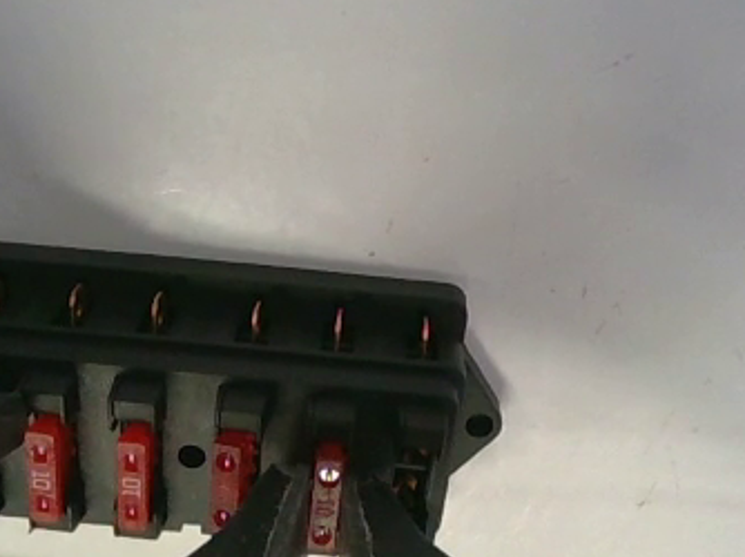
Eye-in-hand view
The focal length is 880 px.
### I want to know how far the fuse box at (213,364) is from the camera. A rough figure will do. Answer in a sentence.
The camera is separated from the fuse box at (213,364) by 15 cm.

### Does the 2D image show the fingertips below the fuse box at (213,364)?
Yes.

